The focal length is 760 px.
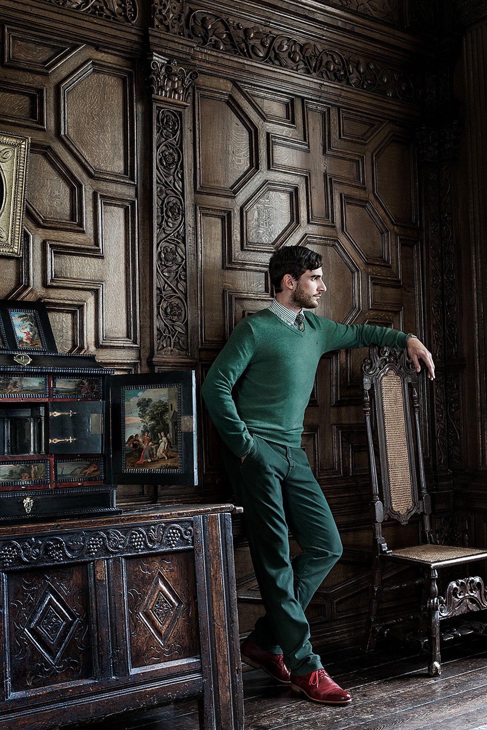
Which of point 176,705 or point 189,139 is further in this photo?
point 189,139

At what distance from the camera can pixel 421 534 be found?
13.4 ft

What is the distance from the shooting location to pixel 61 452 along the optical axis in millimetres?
2695

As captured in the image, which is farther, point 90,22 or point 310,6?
point 310,6

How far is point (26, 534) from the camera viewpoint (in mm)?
2461

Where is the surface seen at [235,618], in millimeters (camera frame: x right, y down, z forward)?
(-30, 938, 2808)

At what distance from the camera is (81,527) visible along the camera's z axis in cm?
255

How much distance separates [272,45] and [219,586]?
2.80m

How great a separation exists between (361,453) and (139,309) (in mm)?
1497

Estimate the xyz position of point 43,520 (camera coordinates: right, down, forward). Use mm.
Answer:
(-683, 533, 2606)

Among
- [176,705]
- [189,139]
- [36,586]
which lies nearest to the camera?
[36,586]

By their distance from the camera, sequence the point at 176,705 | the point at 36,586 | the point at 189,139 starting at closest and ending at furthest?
the point at 36,586 < the point at 176,705 < the point at 189,139

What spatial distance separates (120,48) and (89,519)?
7.26 feet

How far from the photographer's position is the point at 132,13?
3573 mm

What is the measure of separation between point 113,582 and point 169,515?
0.30m

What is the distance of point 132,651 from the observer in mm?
2602

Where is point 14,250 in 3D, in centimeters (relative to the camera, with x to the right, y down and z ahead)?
(-94, -47, 315)

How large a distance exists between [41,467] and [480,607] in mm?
2240

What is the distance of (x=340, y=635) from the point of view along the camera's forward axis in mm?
3949

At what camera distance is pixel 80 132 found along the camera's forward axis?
3.41 meters

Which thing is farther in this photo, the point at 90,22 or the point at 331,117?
the point at 331,117

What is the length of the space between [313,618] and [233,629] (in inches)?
47.6

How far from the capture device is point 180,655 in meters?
2.71
